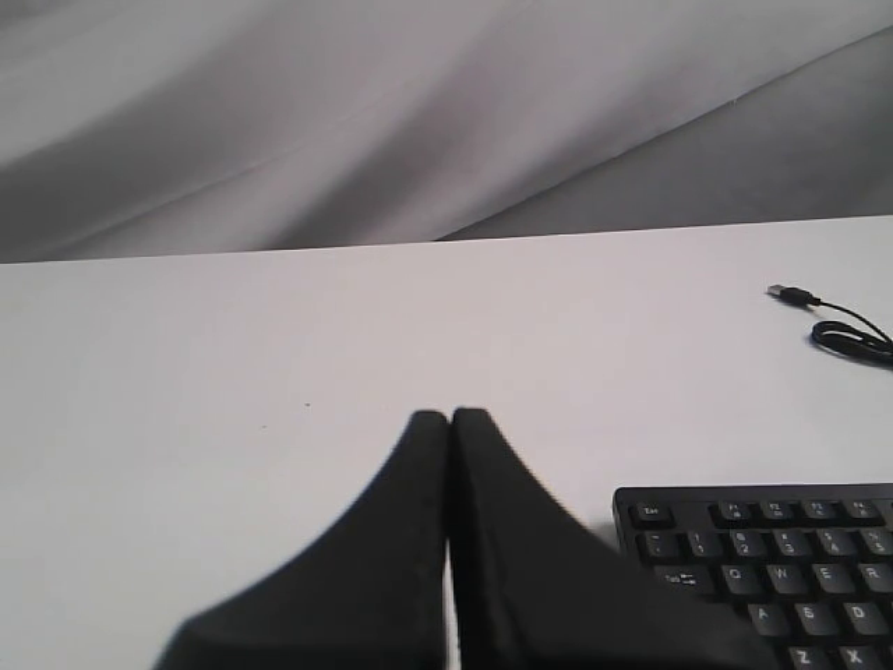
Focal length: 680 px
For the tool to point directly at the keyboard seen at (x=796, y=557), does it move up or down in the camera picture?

It's down.

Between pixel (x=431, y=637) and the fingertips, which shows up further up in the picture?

In the picture, the fingertips appear further up.

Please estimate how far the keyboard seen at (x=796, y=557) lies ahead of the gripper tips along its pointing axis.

Roughly 149 mm.

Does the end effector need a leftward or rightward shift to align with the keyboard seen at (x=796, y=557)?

Right, judging by the image.

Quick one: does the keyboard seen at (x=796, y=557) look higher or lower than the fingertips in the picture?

In the picture, the keyboard seen at (x=796, y=557) appears lower than the fingertips.

